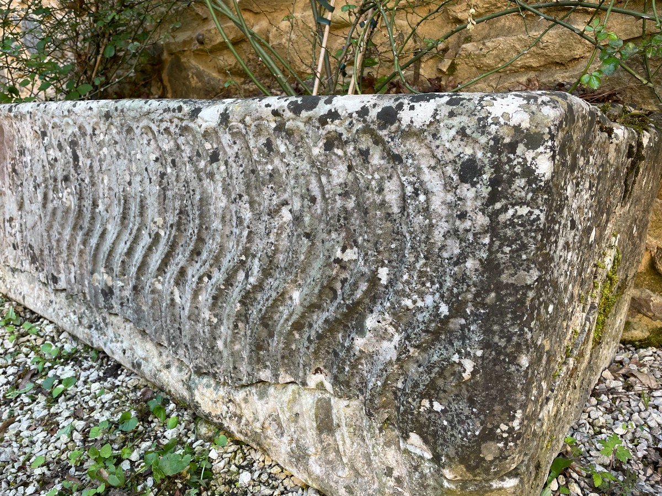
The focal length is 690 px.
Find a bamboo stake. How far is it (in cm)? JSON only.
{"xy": [360, 55], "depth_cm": 165.8}
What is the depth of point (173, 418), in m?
1.351
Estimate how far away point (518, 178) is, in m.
0.915
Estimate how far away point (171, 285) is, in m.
1.285
